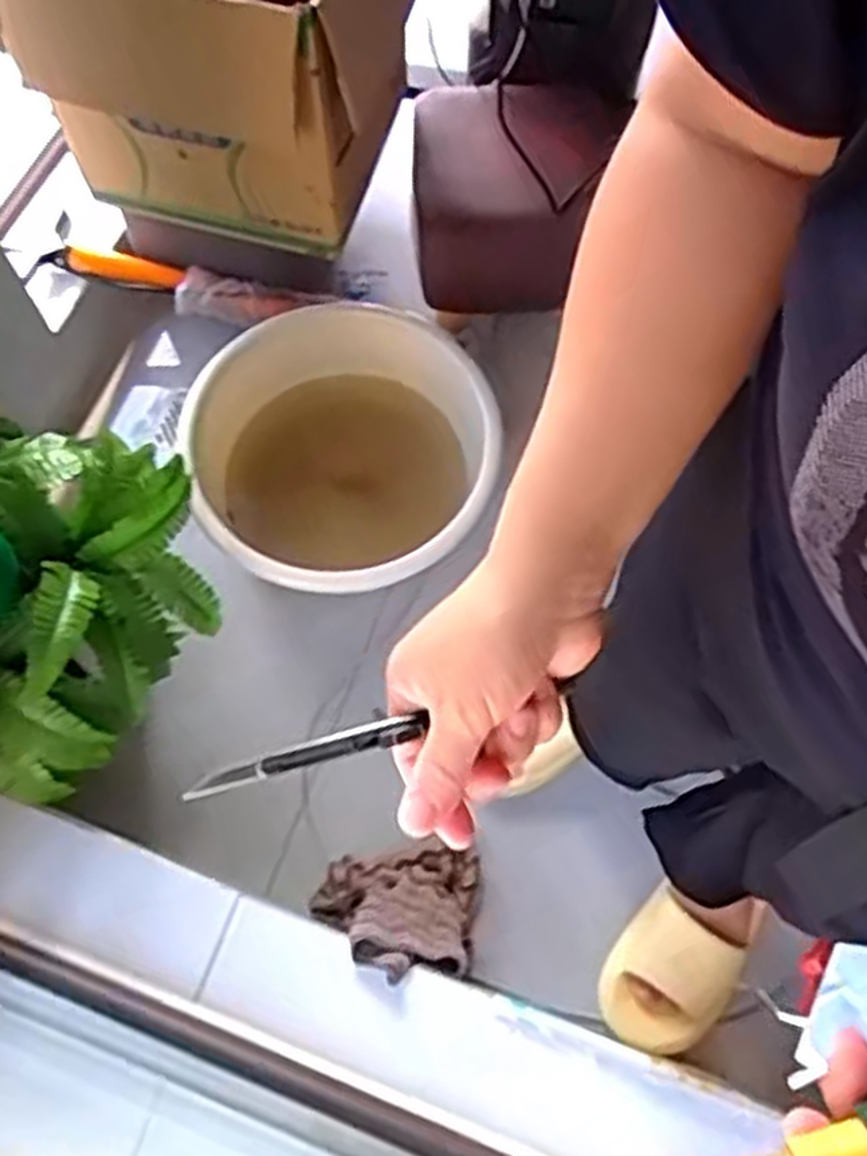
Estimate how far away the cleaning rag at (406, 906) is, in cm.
99.4
